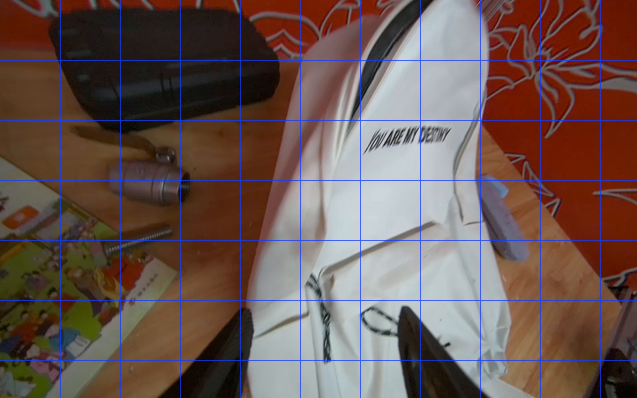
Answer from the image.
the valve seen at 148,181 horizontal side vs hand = left
